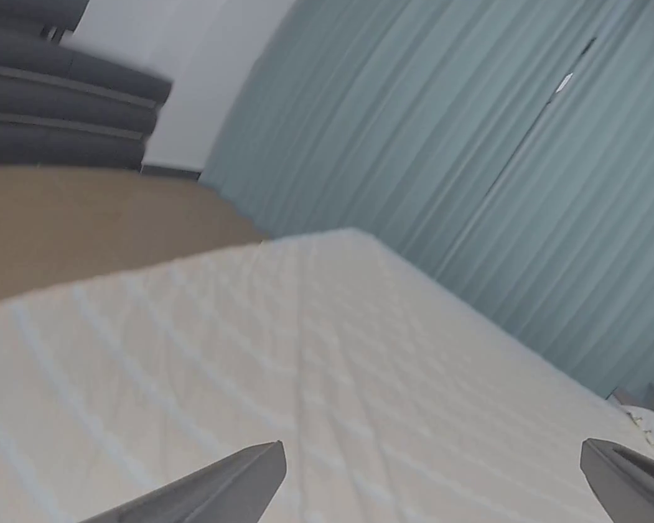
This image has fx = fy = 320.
[request] does the camera sit more than 100cm from pixel (493, 100)
[reply] Yes.
[request] How far into the scene is pixel (583, 40), counting from the camera? Roughly is fine. Answer in a sentence.
[reply] The estimated depth of pixel (583, 40) from the camera is 115cm.
[request] Distance, pixel (211, 235) to pixel (583, 40)? Roughly is fine. Answer in a sentence.
[reply] The segment joining pixel (211, 235) and pixel (583, 40) has a length of 217cm.
[request] closer to camera: pixel (553, 452) or pixel (211, 235)? Answer in a sentence.
[reply] Out of pixel (553, 452) and pixel (211, 235), closest to the camera is pixel (553, 452).
[request] Which is the far one, pixel (536, 311) or pixel (220, 443)? Answer in a sentence.
[reply] Of pixel (536, 311) and pixel (220, 443), the one farther from the camera is pixel (536, 311).
[request] Judging from the image, how far is pixel (574, 47) from pixel (553, 452)? Roughly is fine. Tell me briefly.
[reply] Straight-line distance, pixel (574, 47) to pixel (553, 452): 188cm.
[request] How far back from the lens is pixel (574, 47)? Roughly is fine. Answer in a sentence.
[reply] Pixel (574, 47) lies at roughly 118cm from the camera.
[request] Pixel (536, 311) is how far from pixel (220, 443)? Roughly is fine. Answer in a sentence.
[reply] The straight-line distance between pixel (220, 443) and pixel (536, 311) is 164cm.
